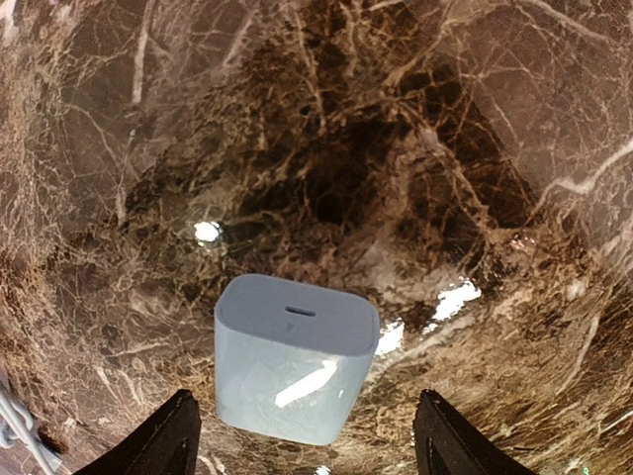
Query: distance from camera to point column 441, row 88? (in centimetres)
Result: roughly 7.3 cm
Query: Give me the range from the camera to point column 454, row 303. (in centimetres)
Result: roughly 9.6 cm
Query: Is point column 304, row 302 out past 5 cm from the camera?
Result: yes
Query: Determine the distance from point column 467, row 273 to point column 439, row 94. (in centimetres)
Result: roughly 5.1 cm
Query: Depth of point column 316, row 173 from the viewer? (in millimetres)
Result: roughly 86 mm
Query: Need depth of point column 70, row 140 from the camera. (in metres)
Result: roughly 0.090 m
